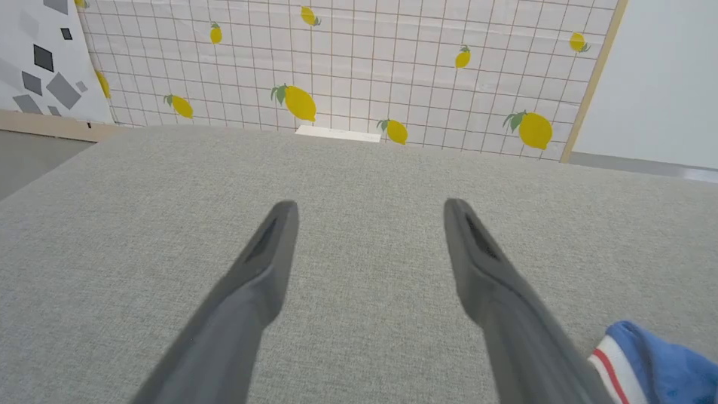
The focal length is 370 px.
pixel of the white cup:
Can't see any white cup.
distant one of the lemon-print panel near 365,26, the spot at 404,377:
lemon-print panel near 365,26
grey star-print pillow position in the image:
No grey star-print pillow visible.
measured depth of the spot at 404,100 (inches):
36.1
